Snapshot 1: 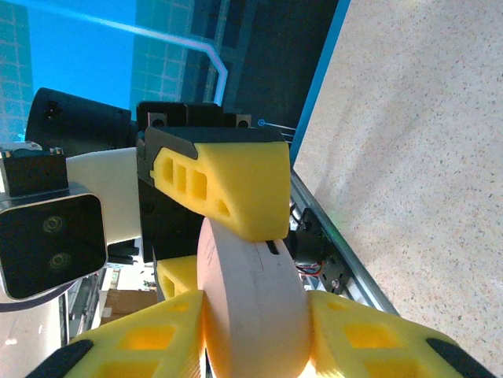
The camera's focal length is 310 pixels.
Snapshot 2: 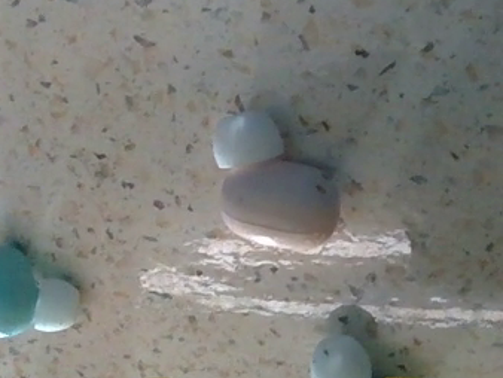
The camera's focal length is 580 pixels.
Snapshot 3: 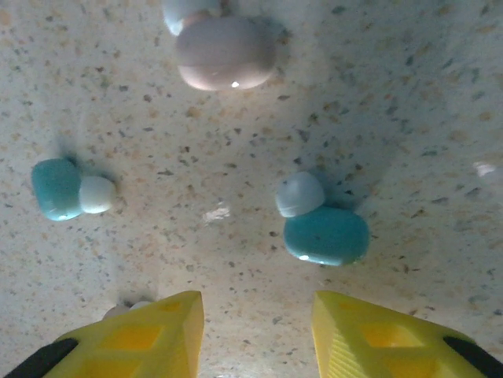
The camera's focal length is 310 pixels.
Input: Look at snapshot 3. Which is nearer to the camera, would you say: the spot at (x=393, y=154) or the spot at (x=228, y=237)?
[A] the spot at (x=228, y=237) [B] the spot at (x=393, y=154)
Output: B
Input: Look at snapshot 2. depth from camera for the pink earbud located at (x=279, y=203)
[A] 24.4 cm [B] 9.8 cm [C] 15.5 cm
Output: B
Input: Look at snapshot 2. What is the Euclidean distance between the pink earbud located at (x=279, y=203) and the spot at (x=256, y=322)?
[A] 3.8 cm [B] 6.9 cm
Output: A
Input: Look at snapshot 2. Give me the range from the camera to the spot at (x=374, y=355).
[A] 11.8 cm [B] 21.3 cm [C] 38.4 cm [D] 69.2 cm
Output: A
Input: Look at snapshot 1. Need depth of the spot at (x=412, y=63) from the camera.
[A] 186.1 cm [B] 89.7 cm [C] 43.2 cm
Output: C
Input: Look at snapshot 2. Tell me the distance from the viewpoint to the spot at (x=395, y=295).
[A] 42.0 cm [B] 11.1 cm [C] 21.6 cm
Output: B
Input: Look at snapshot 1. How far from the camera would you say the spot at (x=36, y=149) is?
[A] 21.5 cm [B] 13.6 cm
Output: B
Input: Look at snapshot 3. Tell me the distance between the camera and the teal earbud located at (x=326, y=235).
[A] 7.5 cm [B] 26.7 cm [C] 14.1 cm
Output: A
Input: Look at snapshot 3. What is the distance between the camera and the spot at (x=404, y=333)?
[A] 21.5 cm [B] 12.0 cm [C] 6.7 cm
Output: C
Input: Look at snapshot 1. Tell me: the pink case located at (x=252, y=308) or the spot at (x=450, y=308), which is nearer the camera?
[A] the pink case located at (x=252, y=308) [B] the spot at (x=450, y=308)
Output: A
